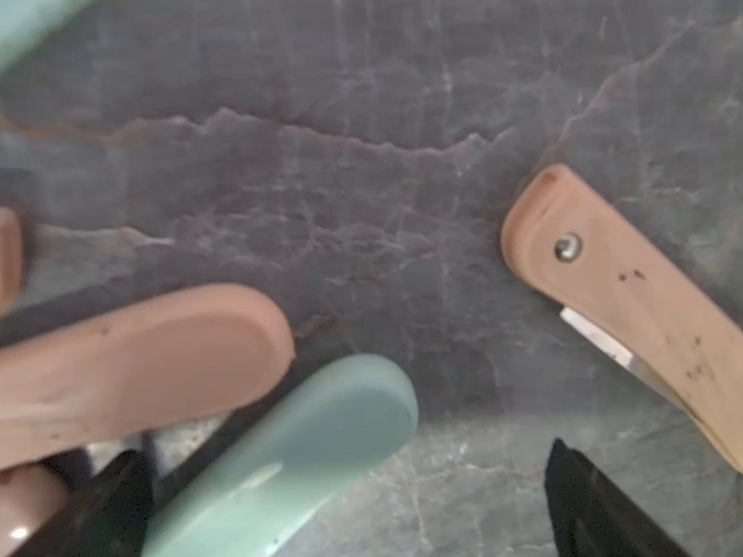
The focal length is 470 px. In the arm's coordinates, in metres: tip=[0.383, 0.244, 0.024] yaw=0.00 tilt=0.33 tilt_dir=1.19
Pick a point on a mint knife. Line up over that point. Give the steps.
Mint knife: pixel (273, 458)
Spot straight below the gripper: (344, 479)
Offset right in the image ≈ -0.014 m
Offset up in the image ≈ 0.006 m
Image right, in the arm's axes = (cos(yaw), sin(yaw)) = (cos(0.00), sin(0.00)) = (1.000, 0.000)
Image up, in the arm's axes = (-sin(yaw), cos(yaw)) = (0.000, 1.000)
Move = offset right × image right + offset up × image up = -0.014 × (1.000, 0.000) + 0.006 × (0.000, 1.000) = (-0.014, 0.006) m
Target = tip + move = (0.383, 0.244) + (-0.014, 0.006) = (0.369, 0.250) m
Length of the move = √((-0.014)² + 0.006²) = 0.015 m
Already lined up (within 0.02 m)? 0.015 < 0.02, so yes
